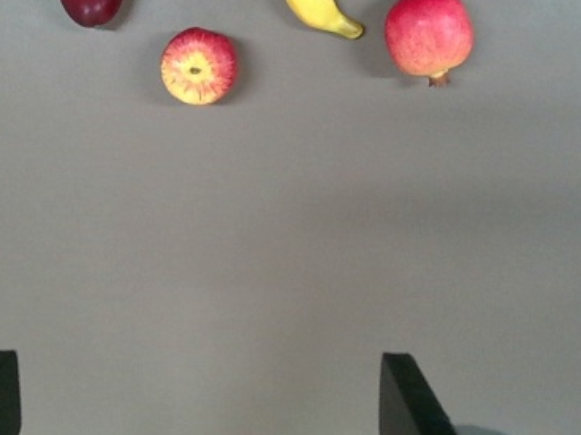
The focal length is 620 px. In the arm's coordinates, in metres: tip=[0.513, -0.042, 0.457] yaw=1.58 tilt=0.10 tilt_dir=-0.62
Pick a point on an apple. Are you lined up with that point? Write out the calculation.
Apple: pixel (200, 67)
Spot straight below the gripper: (254, 138)
Gap right in the picture ~ -0.045 m
Gap up in the picture ~ 0.073 m
Picture right, in the arm's axes = (cos(yaw), sin(yaw)) = (cos(1.58), sin(1.58)) = (-0.009, 1.000)
Picture up, in the arm's axes = (-sin(yaw), cos(yaw)) = (-1.000, -0.009)
Move = gap right * picture right + gap up * picture up = -0.045 * (-0.009, 1.000) + 0.073 * (-1.000, -0.009) = (-0.073, -0.046) m
Target = tip + move = (0.513, -0.042) + (-0.073, -0.046) = (0.440, -0.088) m
Distance to move = sqrt((-0.073)**2 + (-0.046)**2) = 0.086 m
Lined up (within 0.02 m)? 0.086 >= 0.02, so no
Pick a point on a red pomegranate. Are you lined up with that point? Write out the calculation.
Red pomegranate: pixel (426, 32)
Spot straight below the gripper: (254, 138)
Gap right in the picture ~ 0.150 m
Gap up in the picture ~ 0.101 m
Picture right, in the arm's axes = (cos(yaw), sin(yaw)) = (cos(1.58), sin(1.58)) = (-0.009, 1.000)
Picture up, in the arm's axes = (-sin(yaw), cos(yaw)) = (-1.000, -0.009)
Move = gap right * picture right + gap up * picture up = 0.150 * (-0.009, 1.000) + 0.101 * (-1.000, -0.009) = (-0.102, 0.149) m
Target = tip + move = (0.513, -0.042) + (-0.102, 0.149) = (0.411, 0.107) m
Distance to move = sqrt((-0.102)**2 + 0.149**2) = 0.181 m
Lined up (within 0.02 m)? 0.181 >= 0.02, so no
